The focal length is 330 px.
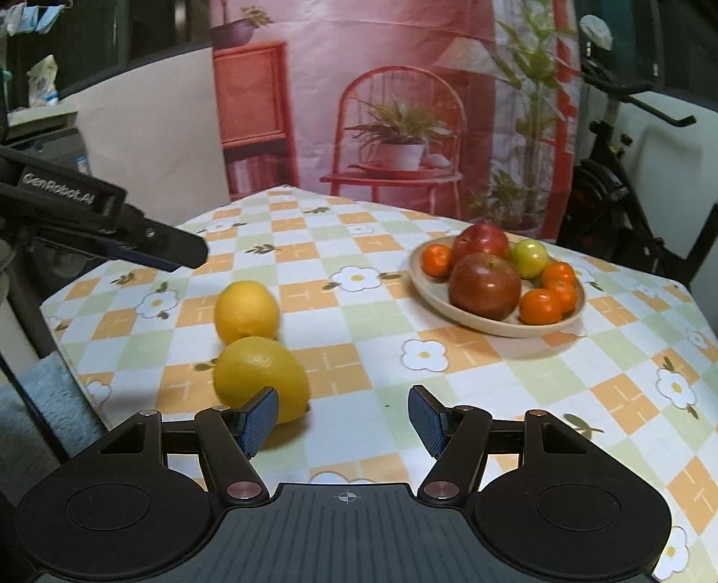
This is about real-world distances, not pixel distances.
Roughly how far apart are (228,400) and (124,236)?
4.40 inches

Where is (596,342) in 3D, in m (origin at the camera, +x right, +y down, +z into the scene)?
(0.244, 0.027, 0.255)

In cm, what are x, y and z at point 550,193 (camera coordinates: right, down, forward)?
(78.6, -46.2, 104.1)

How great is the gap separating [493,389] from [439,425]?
15.6cm

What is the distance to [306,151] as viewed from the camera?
0.882 metres

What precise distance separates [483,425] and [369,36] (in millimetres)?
1019

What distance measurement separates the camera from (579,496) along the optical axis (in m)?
0.046

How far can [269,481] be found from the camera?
17.7 cm

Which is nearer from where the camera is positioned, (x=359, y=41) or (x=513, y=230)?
(x=359, y=41)

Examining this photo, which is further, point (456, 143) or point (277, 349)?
point (456, 143)

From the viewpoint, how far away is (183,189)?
1.146 metres

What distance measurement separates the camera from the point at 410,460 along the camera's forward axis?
0.608ft

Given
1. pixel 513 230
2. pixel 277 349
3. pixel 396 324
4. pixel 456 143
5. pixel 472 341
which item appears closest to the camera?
pixel 277 349

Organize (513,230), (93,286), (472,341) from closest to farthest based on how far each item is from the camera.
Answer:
1. (472,341)
2. (93,286)
3. (513,230)

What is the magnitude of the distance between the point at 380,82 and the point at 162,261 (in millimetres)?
915

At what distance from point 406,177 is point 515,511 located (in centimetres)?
104.5

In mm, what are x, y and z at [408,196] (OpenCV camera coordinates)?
(204, -373, 1007)

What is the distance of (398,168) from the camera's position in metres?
0.953

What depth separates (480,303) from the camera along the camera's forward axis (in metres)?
0.253

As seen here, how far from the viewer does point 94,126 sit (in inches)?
35.19

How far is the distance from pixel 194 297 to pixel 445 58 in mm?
971

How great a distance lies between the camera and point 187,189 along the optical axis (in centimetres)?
115.0

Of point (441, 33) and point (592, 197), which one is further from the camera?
point (592, 197)
